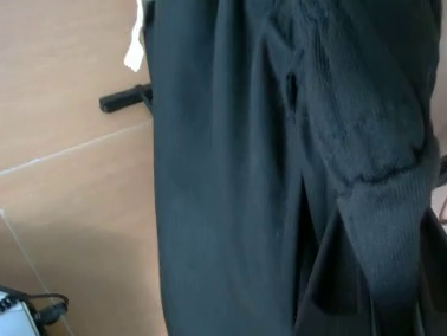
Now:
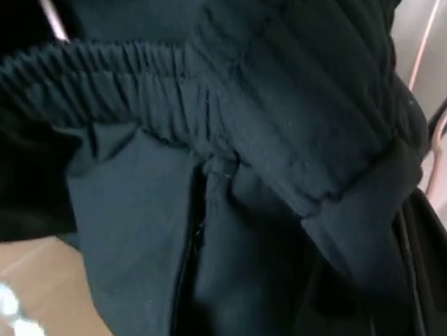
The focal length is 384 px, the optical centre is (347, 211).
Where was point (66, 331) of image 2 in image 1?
[136, 205]
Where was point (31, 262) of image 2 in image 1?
[124, 136]
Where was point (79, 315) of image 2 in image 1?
[150, 195]
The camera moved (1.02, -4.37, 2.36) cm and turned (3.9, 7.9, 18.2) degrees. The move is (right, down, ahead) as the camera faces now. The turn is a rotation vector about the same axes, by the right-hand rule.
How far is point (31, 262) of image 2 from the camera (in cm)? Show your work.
Same point in image 1: (124, 136)
Lens distortion: small
With the camera's turn undone = (124, 136) rotated by (-3.9, -7.9, -18.2) degrees = (39, 245)
Shift in y = 245 - 262 = -17 px
Pixels from centre = 245 - 211 = 34 px
Depth = (focal length × move down - pixels from centre × move ahead) / shift = (384 × (-4.37) - 34 × 2.36) / (-17) = (-1678.08 - 80.24) / (-17) = -1758.32 / (-17) = 103.4 cm
